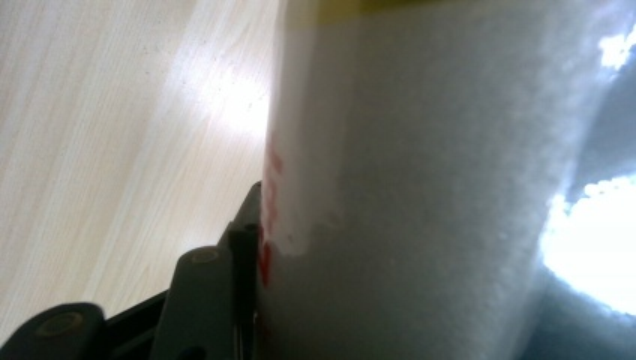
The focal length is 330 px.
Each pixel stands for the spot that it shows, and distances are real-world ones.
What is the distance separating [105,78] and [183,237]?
0.19 m

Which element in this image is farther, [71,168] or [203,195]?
[203,195]

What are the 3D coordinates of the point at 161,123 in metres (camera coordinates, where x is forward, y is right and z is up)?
(0.232, -0.111, 0.040)

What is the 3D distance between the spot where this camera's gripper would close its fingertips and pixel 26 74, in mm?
149

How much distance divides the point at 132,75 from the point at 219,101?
0.337ft

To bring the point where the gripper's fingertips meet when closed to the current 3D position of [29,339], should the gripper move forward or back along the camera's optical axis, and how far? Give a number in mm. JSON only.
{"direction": "back", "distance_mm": 60}

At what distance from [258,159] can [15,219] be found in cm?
28.6

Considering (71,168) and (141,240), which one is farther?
(141,240)

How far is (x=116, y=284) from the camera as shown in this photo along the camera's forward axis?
253 millimetres

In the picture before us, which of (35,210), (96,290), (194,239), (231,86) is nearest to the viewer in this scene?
(35,210)

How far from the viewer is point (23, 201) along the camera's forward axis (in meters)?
0.16

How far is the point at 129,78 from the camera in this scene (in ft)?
0.63

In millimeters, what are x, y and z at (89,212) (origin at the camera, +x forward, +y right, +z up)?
(202, -142, -20)

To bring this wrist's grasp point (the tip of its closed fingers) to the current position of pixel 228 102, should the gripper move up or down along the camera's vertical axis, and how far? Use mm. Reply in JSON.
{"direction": "up", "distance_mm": 80}

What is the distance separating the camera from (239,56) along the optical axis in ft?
0.97

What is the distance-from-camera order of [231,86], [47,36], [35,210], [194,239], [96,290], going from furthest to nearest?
[194,239], [231,86], [96,290], [35,210], [47,36]

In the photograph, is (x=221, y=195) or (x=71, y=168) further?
(x=221, y=195)

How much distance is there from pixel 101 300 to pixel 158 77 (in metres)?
0.17

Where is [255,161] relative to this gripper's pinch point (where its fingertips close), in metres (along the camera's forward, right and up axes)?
(0.316, -0.090, 0.031)

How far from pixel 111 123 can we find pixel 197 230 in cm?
17.8

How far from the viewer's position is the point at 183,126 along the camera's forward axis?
0.847 feet

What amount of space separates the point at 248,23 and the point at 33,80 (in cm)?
18.4

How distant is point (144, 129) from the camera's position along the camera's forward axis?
220 mm

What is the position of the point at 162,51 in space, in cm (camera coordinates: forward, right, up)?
(20.8, -9.9, 8.2)

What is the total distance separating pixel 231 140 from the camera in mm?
346

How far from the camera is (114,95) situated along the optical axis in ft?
0.61

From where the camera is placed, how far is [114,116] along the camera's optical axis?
19.3 centimetres
